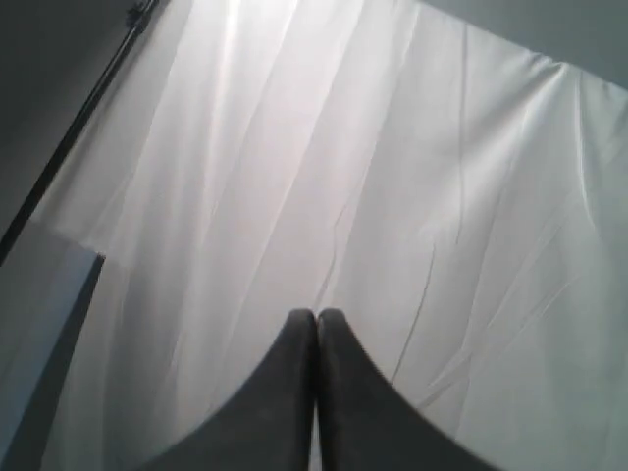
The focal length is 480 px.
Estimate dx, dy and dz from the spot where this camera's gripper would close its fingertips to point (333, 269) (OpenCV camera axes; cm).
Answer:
(3.2, 5.8, 65.5)

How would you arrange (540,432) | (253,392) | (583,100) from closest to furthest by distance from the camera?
(253,392), (540,432), (583,100)

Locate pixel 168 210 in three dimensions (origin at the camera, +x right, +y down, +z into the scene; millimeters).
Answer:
(-238, -5, 801)

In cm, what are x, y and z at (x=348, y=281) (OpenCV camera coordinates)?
(5.9, 10.8, 77.4)

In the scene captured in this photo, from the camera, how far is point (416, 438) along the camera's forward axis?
0.066 metres

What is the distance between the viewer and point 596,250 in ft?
2.650

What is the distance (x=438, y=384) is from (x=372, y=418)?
30.17 inches

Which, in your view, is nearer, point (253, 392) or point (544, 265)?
point (253, 392)

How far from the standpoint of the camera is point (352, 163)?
2.594ft

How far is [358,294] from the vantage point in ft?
2.536

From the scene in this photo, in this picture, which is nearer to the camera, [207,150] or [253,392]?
[253,392]

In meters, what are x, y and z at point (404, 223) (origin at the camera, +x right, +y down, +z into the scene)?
(0.152, 0.016, 0.794)

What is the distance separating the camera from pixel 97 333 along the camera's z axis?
85.6 cm

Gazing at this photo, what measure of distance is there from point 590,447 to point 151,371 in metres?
0.719

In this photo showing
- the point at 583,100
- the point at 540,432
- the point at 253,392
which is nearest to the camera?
the point at 253,392

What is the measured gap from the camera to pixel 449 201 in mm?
802

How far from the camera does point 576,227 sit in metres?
0.815

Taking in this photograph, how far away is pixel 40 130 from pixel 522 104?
0.819 meters

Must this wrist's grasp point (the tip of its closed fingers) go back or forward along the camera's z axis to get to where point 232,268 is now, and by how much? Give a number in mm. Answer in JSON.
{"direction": "forward", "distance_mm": 662}

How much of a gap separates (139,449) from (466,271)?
61.8 cm

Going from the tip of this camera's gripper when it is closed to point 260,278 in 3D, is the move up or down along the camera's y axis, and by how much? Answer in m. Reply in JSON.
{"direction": "down", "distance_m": 0.072}

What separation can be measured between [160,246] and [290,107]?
1.037 feet

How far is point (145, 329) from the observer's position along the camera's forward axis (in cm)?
81.9

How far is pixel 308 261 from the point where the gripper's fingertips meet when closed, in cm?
65.7

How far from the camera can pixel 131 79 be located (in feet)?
2.672

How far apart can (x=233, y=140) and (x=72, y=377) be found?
50.6 centimetres

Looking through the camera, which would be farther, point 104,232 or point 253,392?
point 104,232
